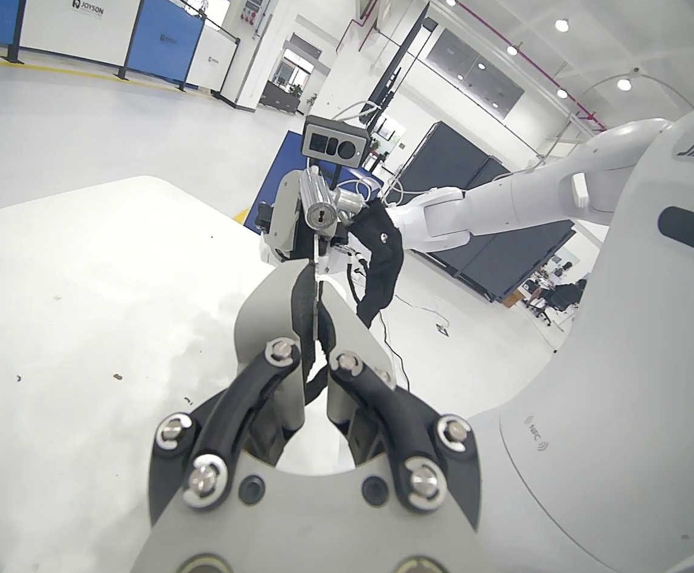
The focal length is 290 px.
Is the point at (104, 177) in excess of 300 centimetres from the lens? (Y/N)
N

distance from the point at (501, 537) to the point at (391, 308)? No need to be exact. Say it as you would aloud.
Two hundred twenty-seven centimetres

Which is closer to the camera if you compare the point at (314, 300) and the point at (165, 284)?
The point at (314, 300)

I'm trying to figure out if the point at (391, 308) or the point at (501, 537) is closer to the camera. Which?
The point at (501, 537)

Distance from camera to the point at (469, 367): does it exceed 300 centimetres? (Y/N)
N

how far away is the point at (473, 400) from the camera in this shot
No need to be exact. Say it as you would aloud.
Two hundred twelve centimetres

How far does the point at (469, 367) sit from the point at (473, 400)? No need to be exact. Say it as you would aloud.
Forty-five centimetres

